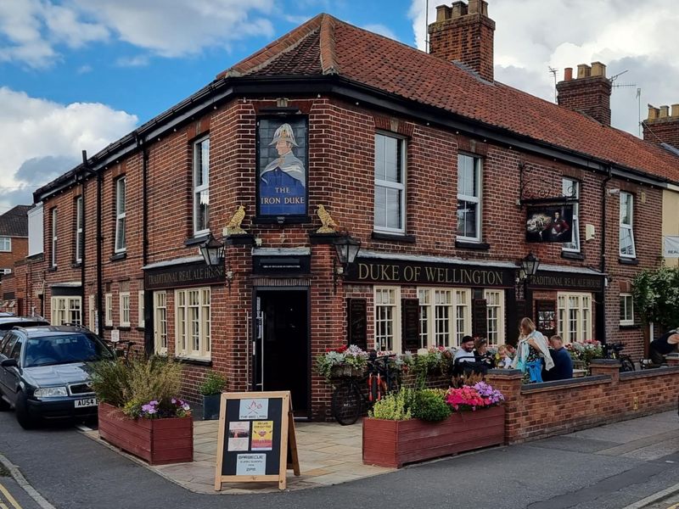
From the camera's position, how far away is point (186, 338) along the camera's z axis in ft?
53.0

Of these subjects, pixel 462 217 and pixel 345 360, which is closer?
pixel 345 360

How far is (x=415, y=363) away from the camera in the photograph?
14938 millimetres

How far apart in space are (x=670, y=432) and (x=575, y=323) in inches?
308

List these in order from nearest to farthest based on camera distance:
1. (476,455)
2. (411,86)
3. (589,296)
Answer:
(476,455)
(411,86)
(589,296)

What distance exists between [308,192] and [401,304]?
2.96 meters

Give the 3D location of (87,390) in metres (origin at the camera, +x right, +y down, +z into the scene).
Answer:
(-4.18, 2.26, 13.08)

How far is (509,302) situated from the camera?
1772cm

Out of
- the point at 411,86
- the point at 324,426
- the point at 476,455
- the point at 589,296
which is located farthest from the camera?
the point at 589,296

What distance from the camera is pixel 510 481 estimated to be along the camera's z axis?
9.01 m

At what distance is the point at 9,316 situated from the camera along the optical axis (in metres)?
21.0

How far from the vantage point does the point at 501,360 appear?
15.5 meters

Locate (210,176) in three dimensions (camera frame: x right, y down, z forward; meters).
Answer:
(-2.47, -1.50, 15.00)

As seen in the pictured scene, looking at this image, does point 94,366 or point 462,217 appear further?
point 462,217

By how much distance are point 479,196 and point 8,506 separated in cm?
1195

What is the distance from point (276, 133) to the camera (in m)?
14.0

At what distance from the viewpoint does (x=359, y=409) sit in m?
13.6

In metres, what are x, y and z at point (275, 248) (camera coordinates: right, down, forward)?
(-1.11, -0.10, 13.66)

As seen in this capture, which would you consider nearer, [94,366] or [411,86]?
[94,366]

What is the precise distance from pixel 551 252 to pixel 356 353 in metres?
7.78

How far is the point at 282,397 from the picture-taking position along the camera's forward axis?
8945 mm

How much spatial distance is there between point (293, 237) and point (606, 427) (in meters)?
6.17

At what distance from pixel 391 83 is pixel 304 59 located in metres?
1.95
